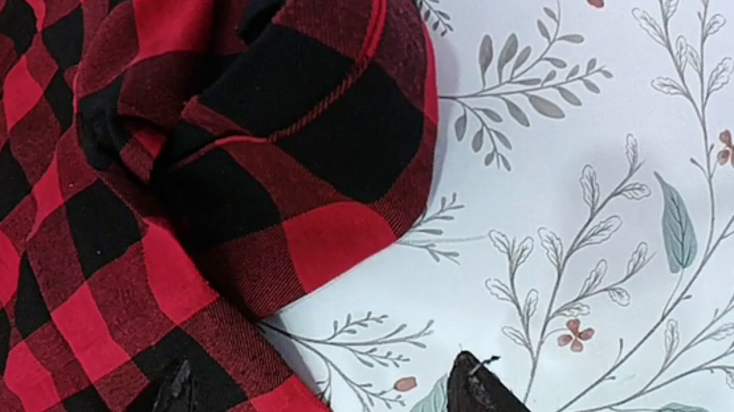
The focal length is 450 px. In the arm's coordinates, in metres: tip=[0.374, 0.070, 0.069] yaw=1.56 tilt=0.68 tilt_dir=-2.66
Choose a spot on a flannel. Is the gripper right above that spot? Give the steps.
Flannel: at (167, 122)
Where the gripper would land: (384, 318)
Gap right in the picture ≈ -0.075 m
Gap up in the picture ≈ 0.072 m
Picture right, in the arm's axes = (cos(yaw), sin(yaw)) = (cos(1.56), sin(1.56)) = (0.011, 1.000)
Picture up, in the arm's axes = (-sin(yaw), cos(yaw)) = (-1.000, 0.011)
Move = gap right × picture right + gap up × picture up = -0.075 × (0.011, 1.000) + 0.072 × (-1.000, 0.011) = (-0.073, -0.074) m
Goal = tip + move = (0.374, 0.070) + (-0.073, -0.074) = (0.301, -0.004) m
Distance to move = √((-0.073)² + (-0.074)²) = 0.104 m
Lined up (within 0.02 m)? 0.104 ≥ 0.02, so no
